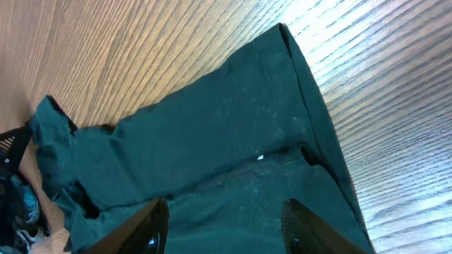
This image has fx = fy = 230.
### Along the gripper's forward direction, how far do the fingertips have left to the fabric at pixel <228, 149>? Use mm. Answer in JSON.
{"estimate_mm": 127}

